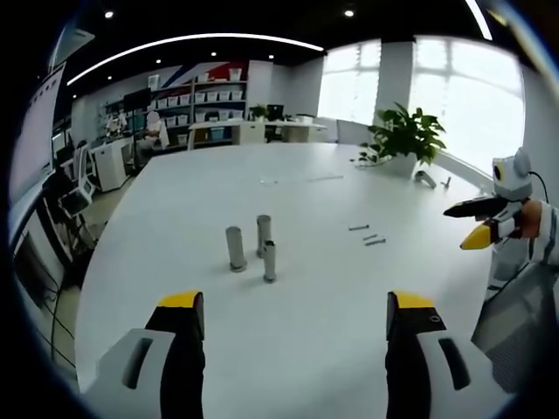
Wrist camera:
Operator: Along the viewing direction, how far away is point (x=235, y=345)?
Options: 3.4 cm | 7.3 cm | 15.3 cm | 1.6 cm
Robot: 15.3 cm
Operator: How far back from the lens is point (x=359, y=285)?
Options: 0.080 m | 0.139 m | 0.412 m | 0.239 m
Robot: 0.239 m
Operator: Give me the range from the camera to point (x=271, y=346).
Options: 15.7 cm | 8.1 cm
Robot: 15.7 cm
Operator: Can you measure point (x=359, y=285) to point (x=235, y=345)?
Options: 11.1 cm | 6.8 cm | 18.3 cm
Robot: 18.3 cm
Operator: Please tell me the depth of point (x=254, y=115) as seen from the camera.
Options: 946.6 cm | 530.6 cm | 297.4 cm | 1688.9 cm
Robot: 297.4 cm
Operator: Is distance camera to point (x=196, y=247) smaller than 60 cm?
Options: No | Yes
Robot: Yes
